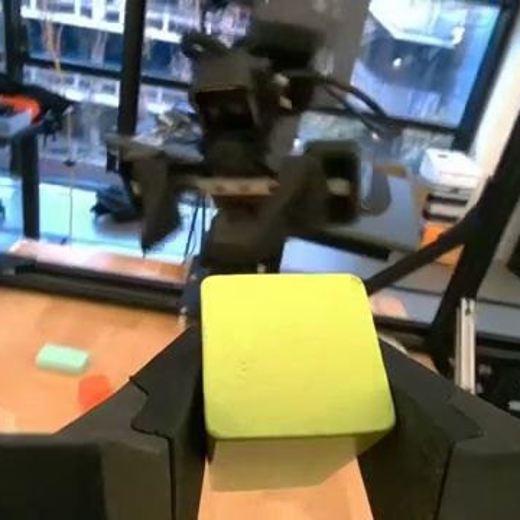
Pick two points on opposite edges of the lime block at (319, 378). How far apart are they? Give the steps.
Actual span ≈ 3.1 cm
Opposite edges: (202, 384), (385, 376)
Span in the image = √((385 − 202)² + (384 − 376)²) = 183 px
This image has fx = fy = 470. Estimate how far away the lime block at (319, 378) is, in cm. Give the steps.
Distance from the camera = focal length × actual span ÷ span in the image = 470 × 3.1 ÷ 183 = 8.0 cm
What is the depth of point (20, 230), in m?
2.864
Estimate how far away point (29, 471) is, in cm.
3.5
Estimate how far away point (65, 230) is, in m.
2.796
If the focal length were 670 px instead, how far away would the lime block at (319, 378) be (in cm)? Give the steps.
Distance from the camera = focal length × actual span ÷ span in the image = 670 × 3.1 ÷ 183 = 11.3 cm
